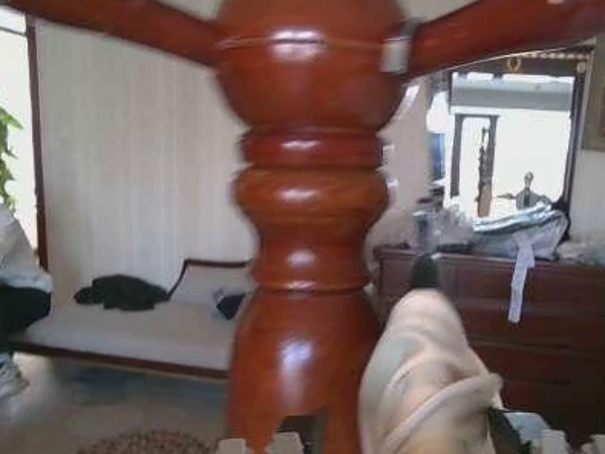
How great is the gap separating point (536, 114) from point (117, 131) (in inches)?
93.70

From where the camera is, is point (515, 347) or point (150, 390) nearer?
point (515, 347)

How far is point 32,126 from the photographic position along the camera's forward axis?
12.840 ft

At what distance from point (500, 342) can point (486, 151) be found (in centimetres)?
100.9

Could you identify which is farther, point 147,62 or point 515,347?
point 147,62

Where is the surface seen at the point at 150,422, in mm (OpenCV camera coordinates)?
(-719, 935, 2904)

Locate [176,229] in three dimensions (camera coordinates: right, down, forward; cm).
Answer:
(-73.1, 2.3, 371.1)

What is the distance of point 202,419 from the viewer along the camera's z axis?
294.5 cm

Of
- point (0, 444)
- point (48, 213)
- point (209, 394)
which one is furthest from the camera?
point (48, 213)

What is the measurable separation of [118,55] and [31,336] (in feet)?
5.388

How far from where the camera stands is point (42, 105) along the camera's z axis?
152.96 inches

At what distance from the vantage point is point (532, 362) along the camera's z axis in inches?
106.86

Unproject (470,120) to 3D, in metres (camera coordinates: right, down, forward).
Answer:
(0.875, -0.550, 3.108)

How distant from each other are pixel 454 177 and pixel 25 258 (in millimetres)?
2218

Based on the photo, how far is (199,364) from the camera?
2.903m

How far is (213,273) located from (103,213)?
0.826 m

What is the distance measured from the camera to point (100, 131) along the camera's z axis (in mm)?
3790

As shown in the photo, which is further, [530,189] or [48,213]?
[48,213]

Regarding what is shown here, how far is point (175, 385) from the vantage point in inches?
132.12

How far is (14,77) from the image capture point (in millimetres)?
4068

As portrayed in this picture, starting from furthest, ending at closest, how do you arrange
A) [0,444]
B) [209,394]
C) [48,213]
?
1. [48,213]
2. [209,394]
3. [0,444]

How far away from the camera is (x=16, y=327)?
311.6 cm

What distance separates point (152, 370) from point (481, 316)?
63.94 inches
